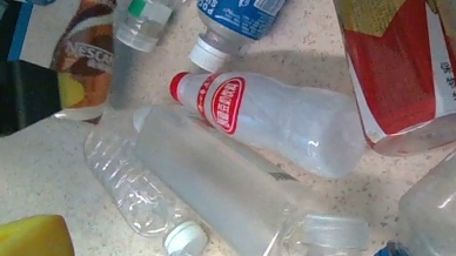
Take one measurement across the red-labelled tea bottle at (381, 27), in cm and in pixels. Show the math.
Actual size ≈ 6.2 cm
Edges: (345, 43), (441, 2)
Size in the image = √((441 - 345)² + (43 - 2)²) = 104 px
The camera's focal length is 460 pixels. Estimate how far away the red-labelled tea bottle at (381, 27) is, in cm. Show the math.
Depth = focal length · actual size / size in the image = 460 · 6.2 / 104 = 27.4 cm
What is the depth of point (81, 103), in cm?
42.9
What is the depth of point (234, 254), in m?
0.371
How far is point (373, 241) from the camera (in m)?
0.308
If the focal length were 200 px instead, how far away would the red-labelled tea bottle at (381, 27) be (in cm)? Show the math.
Depth = focal length · actual size / size in the image = 200 · 6.2 / 104 = 11.9 cm
